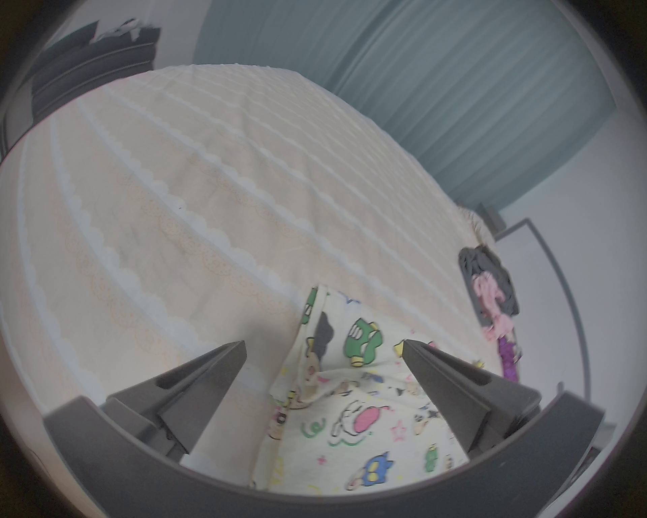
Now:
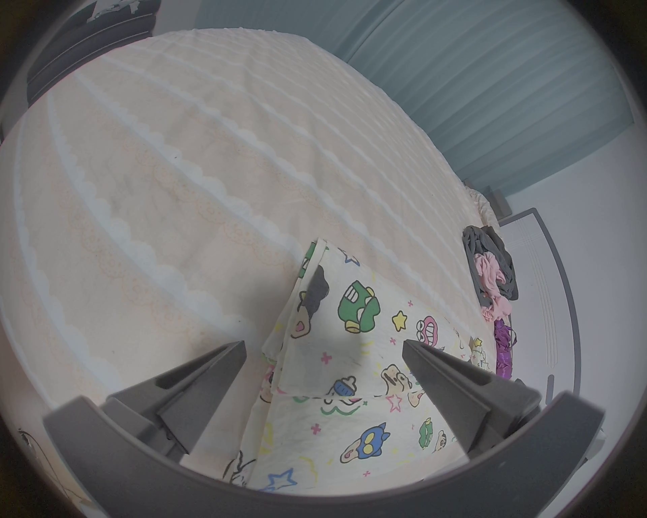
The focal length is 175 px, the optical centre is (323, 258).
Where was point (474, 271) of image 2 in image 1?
[472, 293]
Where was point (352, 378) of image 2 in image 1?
[357, 411]
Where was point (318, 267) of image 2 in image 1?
[322, 313]
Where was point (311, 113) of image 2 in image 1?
[306, 155]
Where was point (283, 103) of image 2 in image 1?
[279, 146]
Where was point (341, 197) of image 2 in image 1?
[337, 240]
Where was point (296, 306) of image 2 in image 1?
[304, 352]
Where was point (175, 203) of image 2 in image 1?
[182, 256]
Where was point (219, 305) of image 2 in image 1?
hidden
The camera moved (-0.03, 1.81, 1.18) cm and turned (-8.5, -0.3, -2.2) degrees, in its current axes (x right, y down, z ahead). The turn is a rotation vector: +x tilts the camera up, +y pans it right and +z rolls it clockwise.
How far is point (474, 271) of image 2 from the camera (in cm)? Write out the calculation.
In image 1: (472, 293)
Lens distortion: too large to triangulate
Depth ≈ 41.8 cm
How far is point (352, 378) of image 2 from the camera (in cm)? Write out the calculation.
In image 1: (357, 411)
Lens distortion: too large to triangulate
Depth ≈ 12.2 cm
